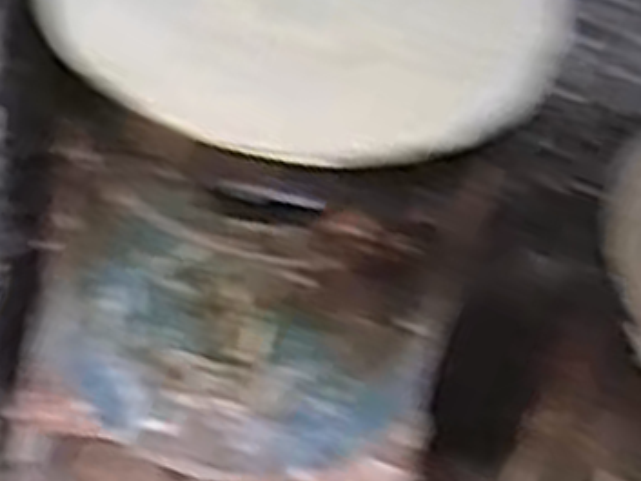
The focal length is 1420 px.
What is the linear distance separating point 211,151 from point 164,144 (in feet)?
0.110

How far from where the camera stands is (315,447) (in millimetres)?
1107

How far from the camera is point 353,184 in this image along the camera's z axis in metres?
0.918

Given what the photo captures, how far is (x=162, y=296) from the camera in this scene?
3.302ft

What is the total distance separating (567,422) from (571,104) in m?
0.490

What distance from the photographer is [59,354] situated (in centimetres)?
112.0

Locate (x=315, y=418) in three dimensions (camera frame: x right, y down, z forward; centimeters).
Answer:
(-0.5, 13.5, 108.5)

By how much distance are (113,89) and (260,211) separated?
0.410 ft

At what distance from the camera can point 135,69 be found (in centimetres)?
90.3

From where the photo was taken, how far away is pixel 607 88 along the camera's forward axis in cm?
135.2

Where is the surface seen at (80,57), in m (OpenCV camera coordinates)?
(-0.153, -0.118, 0.896)

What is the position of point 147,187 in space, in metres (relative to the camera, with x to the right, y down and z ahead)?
(-0.117, -0.036, 0.958)

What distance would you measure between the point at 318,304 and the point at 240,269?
0.065 m

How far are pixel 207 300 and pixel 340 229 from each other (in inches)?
4.35

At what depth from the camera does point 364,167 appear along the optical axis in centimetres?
89.4

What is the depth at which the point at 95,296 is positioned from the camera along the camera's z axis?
1054mm

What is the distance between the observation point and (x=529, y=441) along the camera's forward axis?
1.008 metres
